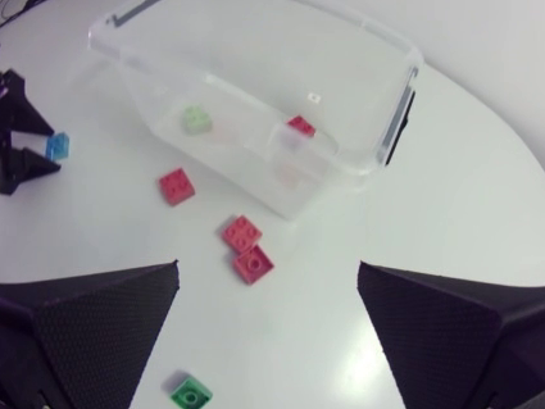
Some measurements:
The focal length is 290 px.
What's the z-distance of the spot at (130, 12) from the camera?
roughly 22.2 centimetres
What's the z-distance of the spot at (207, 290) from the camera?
roughly 30.1 centimetres
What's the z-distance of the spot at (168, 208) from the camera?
roughly 32.8 centimetres
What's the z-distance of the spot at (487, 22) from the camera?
roughly 36.0 centimetres
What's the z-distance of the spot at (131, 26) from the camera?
roughly 23.4 centimetres
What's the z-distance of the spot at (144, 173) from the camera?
roughly 33.9 centimetres
